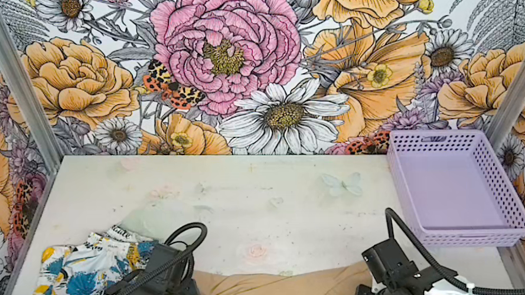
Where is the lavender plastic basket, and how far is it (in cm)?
(440, 177), 121.3 cm
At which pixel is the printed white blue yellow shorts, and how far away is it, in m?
(73, 281), 0.960 m
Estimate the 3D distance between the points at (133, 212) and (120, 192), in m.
0.080
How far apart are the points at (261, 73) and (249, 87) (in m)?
0.050
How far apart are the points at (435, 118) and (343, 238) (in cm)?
42.1
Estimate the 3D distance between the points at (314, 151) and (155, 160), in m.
0.449
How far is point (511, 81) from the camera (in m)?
1.094
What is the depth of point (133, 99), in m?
1.130
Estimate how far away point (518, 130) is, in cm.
113.1
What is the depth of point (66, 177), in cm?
121.3
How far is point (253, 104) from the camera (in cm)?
114.6
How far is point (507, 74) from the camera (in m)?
1.078
